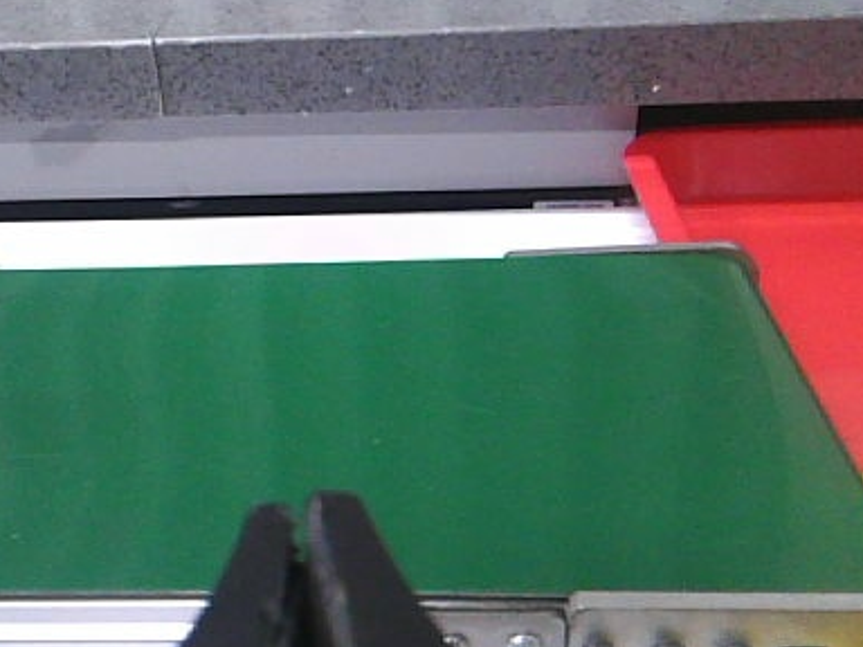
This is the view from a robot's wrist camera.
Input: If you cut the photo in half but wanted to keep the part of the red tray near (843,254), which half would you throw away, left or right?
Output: left
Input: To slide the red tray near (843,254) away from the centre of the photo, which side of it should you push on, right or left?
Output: left
